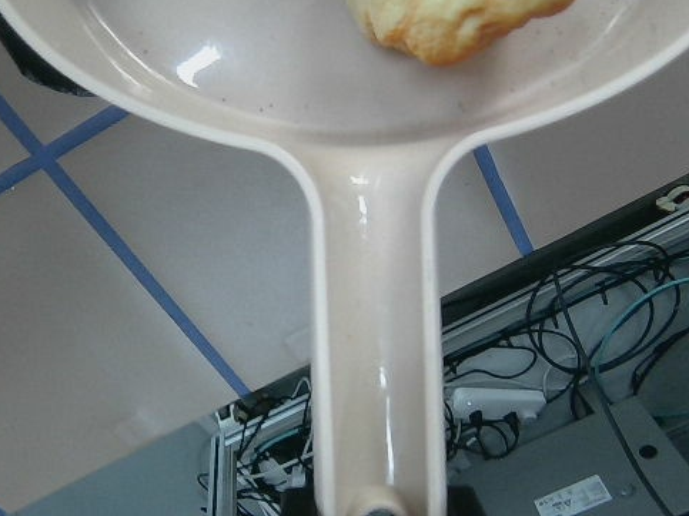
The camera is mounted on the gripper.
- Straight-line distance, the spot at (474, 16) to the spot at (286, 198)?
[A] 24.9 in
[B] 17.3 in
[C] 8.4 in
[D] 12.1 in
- D
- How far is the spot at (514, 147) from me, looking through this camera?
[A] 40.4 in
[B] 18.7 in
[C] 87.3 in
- B
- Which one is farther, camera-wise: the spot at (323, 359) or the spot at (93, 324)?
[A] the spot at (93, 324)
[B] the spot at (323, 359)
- A
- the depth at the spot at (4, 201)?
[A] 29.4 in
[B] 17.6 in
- B
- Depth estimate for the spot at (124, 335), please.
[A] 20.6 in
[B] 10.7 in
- A
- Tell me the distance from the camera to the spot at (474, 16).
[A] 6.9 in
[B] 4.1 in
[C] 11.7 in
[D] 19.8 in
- A
